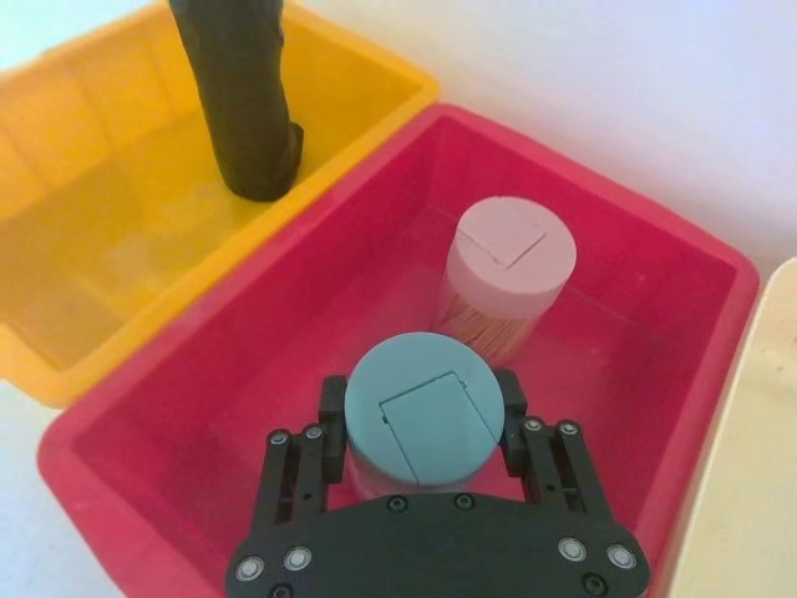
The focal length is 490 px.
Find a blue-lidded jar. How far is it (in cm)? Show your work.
Pixel: (424, 417)
Endpoints: (344, 409), (503, 409)
Size in pixels = 503 - 344 = 159 px
Real size ≈ 4.9 cm
Depth = focal length · real size / size in pixels = 490 · 4.9 / 159 = 15.1 cm
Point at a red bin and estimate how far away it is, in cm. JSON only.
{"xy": [648, 324], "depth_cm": 26.1}
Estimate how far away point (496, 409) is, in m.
0.151
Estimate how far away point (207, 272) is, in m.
0.191
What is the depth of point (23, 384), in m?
0.167
